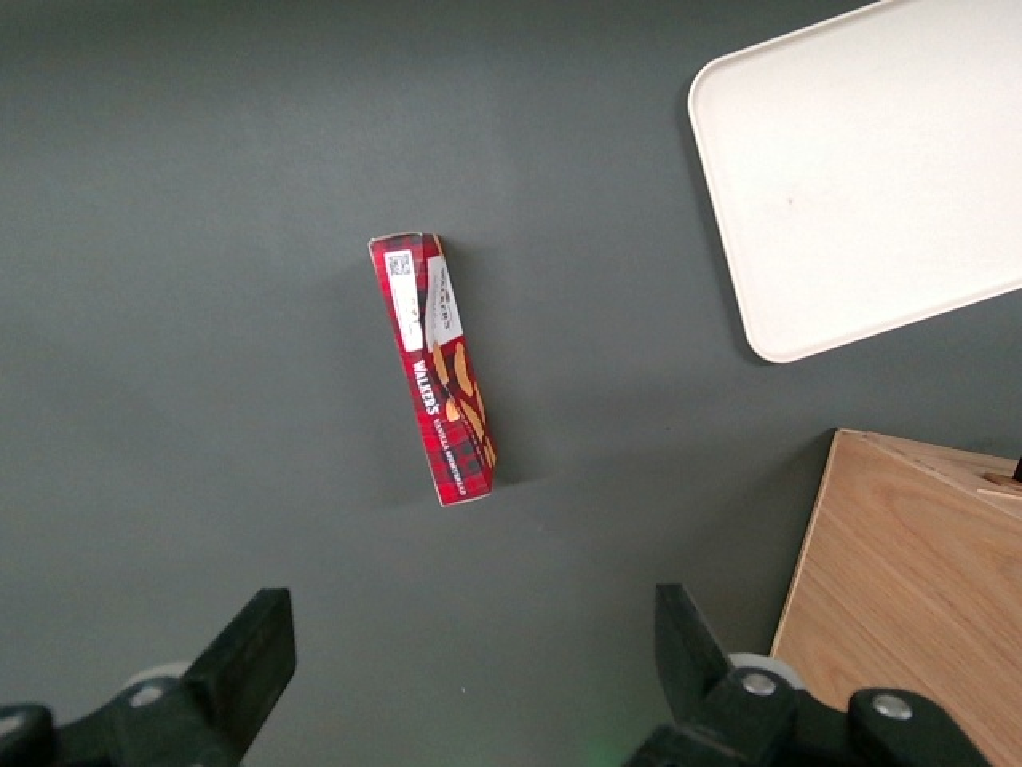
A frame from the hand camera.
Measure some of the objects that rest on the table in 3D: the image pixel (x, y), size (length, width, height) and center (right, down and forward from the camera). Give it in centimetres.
- red cookie box: [411, 269], [21.0, 4.8, 10.9], [-5.6, -1.7, 51.6] cm

